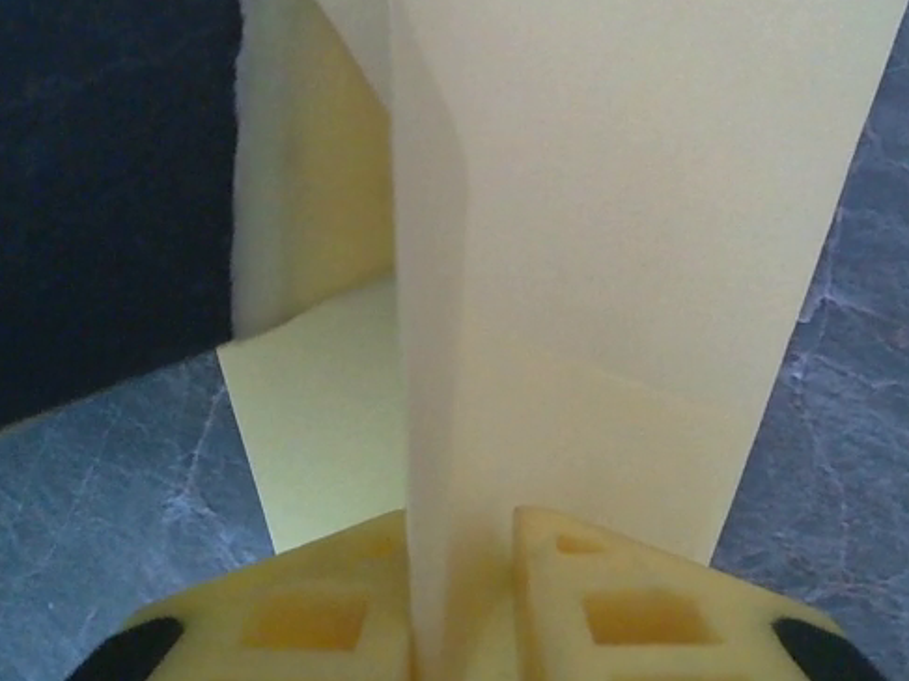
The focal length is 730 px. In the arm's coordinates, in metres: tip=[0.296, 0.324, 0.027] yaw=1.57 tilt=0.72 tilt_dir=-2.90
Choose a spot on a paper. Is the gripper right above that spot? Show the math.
Paper: at (643, 23)
Going straight down, the gripper lands at: (482, 539)
Gap right in the picture ≈ 0.025 m
Gap up in the picture ≈ 0.075 m
Picture right, in the arm's axes = (cos(yaw), sin(yaw)) = (cos(1.57), sin(1.57)) = (0.001, 1.000)
Picture up, in the arm's axes = (-sin(yaw), cos(yaw)) = (-1.000, 0.001)
Move = gap right × picture right + gap up × picture up = 0.025 × (0.001, 1.000) + 0.075 × (-1.000, 0.001) = (-0.075, 0.025) m
Goal = tip + move = (0.296, 0.324) + (-0.075, 0.025) = (0.221, 0.349) m
Length of the move = √((-0.075)² + 0.025²) = 0.079 m
Lined up (within 0.02 m)? 0.079 ≥ 0.02, so no
